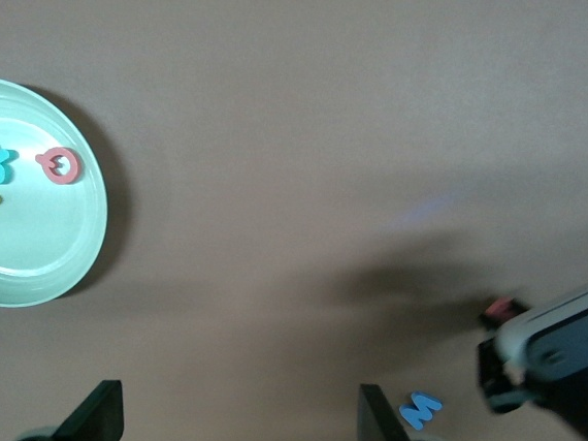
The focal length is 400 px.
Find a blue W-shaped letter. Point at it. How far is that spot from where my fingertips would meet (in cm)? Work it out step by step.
Where the fingertips would meet: pixel (241, 403), depth: about 16.4 cm
Blue W-shaped letter: pixel (418, 415), depth: about 41.5 cm
Forward = object depth - fingertip depth = 41.5 - 16.4 = 25.1 cm
Right of the fingertips: about 16.9 cm
Down from the fingertips: about 10.8 cm
Distance = sqrt(forward^2 + right^2 + down^2) = sqrt(25.1^2 + 16.9^2 + 10.8^2) = 32.1 cm
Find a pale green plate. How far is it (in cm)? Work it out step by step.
Position in the image: (19, 257)
Edges: (20, 86), (20, 306)
Size in pixels = 306 - 86 = 220 px
Actual size: about 19.2 cm
Distance from the camera = focal length * actual size / size in pixels = 400 * 19.2 / 220 = 34.9 cm
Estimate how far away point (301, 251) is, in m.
0.378
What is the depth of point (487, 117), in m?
0.346
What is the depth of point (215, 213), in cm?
37.0
